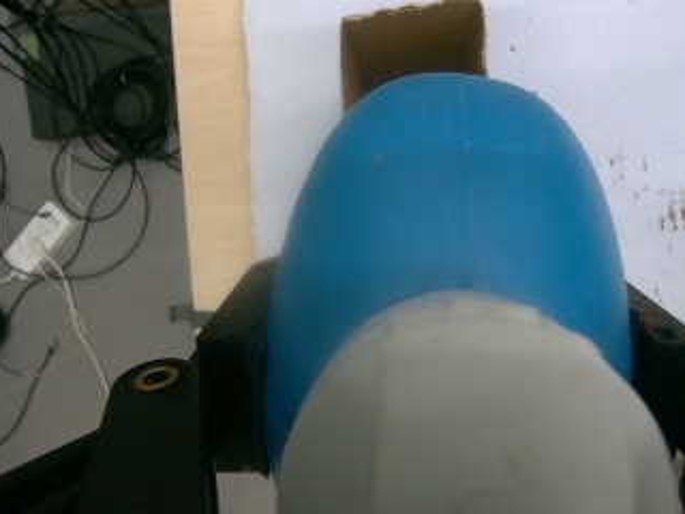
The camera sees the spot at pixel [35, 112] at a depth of 139 cm.
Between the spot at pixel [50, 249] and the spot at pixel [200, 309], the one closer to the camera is the spot at pixel [200, 309].
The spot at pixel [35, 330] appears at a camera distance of 148 cm.
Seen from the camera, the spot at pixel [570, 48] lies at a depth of 44 cm.
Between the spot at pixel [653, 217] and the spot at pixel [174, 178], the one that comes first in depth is the spot at pixel [653, 217].
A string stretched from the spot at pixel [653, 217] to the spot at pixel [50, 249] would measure 154 cm.
